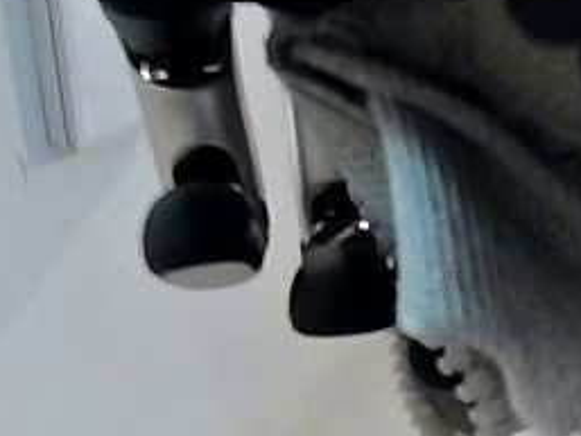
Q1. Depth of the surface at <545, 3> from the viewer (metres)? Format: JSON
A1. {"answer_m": 0.064}

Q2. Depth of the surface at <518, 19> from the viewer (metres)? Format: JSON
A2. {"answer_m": 0.069}

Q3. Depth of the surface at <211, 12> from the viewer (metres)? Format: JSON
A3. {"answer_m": 0.109}

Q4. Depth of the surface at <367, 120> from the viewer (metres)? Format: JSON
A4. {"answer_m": 0.098}

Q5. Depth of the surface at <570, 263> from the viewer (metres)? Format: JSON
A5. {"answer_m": 0.088}

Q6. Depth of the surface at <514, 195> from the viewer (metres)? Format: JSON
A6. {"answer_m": 0.089}

